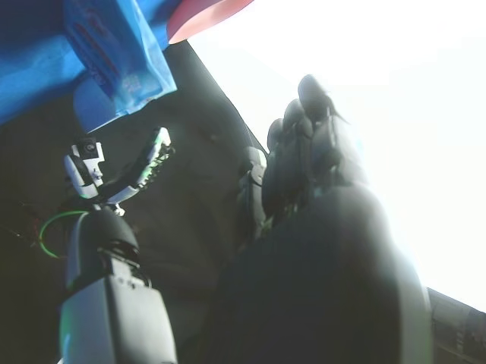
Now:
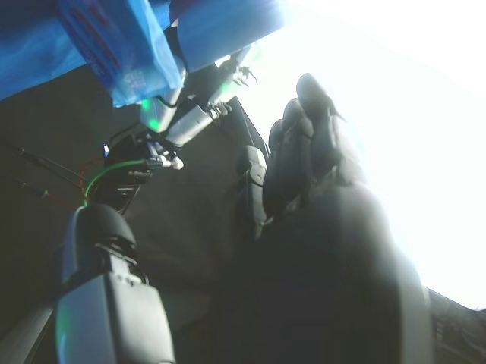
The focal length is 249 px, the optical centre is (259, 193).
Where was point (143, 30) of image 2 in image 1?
[136, 38]
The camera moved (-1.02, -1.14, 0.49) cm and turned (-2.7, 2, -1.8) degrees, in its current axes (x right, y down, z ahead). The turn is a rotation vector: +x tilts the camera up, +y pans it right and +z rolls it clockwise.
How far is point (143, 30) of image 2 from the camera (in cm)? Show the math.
Match in image 1: (136, 38)
Lens distortion: small
Corrected for the turn = (136, 38) rotated by (2.7, -2, 1.8) degrees = (126, 14)
Parallax in x = 126 - 143 = -17 px
Pixels from centre = 126 - 259 = -133 px
Depth = (focal length × move right - pixels from centre × move ahead) / parallax = (249 × (-1.02) - (-133) × 0.49) / (-17) = (-253.98 - (-65.17)) / (-17) = -188.81 / (-17) = 11.1 cm
